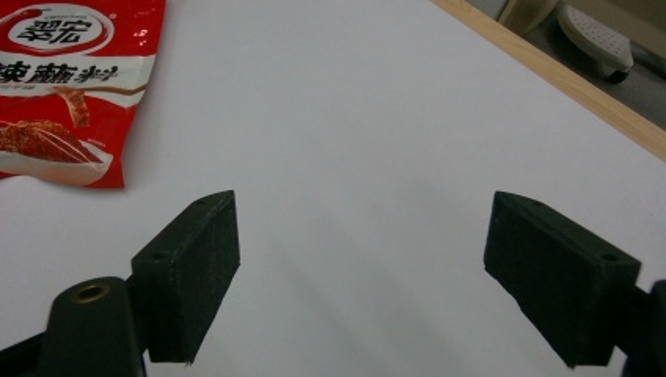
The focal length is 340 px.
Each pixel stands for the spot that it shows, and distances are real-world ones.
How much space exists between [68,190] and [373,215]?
0.183 meters

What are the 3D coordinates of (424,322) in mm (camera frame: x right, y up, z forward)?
(52, -75, 190)

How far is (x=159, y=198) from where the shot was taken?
0.675 ft

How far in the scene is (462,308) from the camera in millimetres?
198

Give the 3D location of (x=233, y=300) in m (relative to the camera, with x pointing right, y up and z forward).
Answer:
(-0.053, -0.060, 0.181)

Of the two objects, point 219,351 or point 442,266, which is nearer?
point 219,351

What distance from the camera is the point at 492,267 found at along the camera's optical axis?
0.095 metres

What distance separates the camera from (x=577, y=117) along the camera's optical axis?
31.4 cm

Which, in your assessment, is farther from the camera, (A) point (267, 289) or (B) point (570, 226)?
(A) point (267, 289)

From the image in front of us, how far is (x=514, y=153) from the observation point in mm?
276

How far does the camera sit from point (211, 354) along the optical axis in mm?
165

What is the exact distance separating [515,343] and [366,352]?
87mm

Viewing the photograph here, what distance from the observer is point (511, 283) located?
0.088 metres

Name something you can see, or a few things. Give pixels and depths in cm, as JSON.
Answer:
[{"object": "red pouch", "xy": [63, 79], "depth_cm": 23.0}]

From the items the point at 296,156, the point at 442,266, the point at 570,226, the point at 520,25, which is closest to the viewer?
the point at 570,226

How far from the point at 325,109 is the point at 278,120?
3.9 cm

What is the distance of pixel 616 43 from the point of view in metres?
1.482

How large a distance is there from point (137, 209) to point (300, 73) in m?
0.166
